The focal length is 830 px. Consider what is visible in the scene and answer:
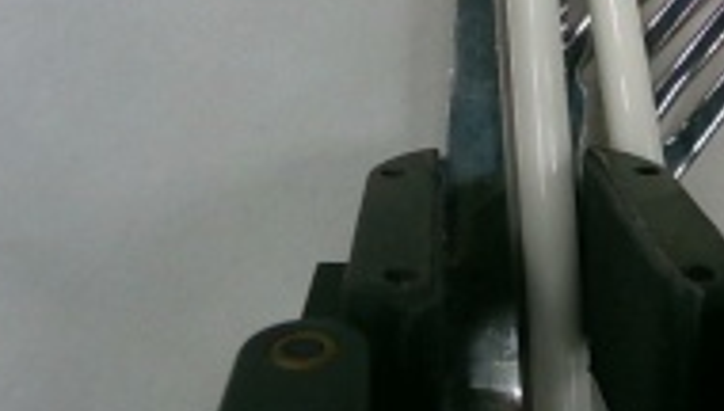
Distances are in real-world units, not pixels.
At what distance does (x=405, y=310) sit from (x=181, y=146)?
5.7 cm

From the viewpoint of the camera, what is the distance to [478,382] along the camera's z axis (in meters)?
0.091

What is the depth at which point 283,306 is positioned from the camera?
116mm

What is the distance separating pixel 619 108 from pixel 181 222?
0.201ft

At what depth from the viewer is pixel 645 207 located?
7.8 cm

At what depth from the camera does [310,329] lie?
0.070 m

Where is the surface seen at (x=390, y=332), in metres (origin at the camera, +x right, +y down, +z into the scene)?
(0.003, 0.011, 0.070)

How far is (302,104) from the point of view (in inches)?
4.50

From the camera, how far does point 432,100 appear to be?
112 millimetres

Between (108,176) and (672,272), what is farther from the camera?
(108,176)

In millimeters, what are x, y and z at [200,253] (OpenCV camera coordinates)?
(-22, 6, 117)

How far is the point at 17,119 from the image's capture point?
0.387 ft

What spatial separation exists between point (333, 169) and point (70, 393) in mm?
48

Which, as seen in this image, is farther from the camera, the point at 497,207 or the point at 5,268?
the point at 5,268

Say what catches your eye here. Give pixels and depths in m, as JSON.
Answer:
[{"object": "white plastic chopstick", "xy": [523, 85], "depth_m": 0.090}, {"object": "serrated steel knife", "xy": [478, 66], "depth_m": 0.101}]

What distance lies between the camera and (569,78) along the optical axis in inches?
3.64

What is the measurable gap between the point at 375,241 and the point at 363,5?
0.151ft

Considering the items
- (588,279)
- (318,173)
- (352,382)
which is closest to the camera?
(352,382)
